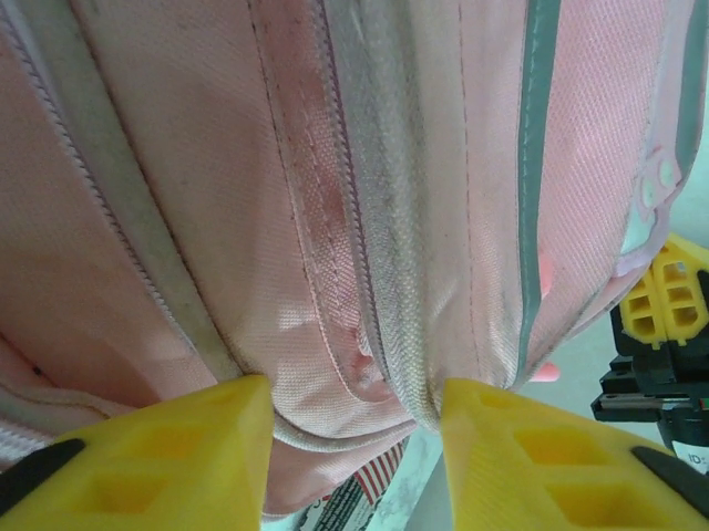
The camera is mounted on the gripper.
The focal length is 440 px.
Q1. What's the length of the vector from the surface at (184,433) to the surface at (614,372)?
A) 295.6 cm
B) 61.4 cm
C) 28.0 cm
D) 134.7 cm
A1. C

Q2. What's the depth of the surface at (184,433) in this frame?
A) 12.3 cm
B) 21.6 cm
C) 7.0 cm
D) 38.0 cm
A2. C

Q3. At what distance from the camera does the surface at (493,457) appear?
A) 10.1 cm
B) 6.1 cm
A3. B

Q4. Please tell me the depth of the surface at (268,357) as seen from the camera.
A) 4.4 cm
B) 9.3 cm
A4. B

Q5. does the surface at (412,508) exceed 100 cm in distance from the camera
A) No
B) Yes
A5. A

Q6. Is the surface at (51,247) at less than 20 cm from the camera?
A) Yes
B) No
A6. A

